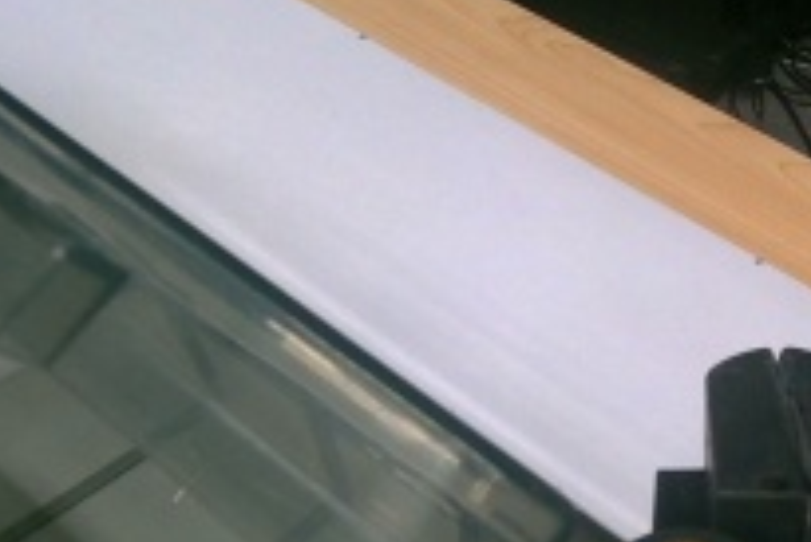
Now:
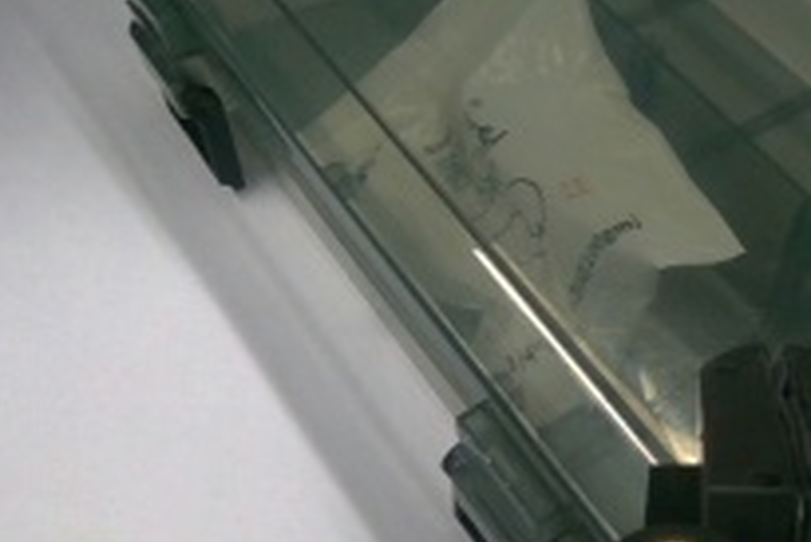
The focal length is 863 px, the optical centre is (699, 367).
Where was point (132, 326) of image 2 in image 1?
out of view
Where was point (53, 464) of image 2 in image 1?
out of view
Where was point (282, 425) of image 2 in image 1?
out of view
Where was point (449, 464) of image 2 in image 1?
out of view
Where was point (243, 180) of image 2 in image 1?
out of view
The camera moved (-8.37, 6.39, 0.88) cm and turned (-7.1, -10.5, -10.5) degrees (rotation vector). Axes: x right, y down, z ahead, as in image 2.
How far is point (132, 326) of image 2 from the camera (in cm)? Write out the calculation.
In image 1: out of view, so can't triangulate
Depth ≈ 16.5 cm
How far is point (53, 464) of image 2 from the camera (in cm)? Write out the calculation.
In image 1: out of view, so can't triangulate
Depth ≈ 14.9 cm
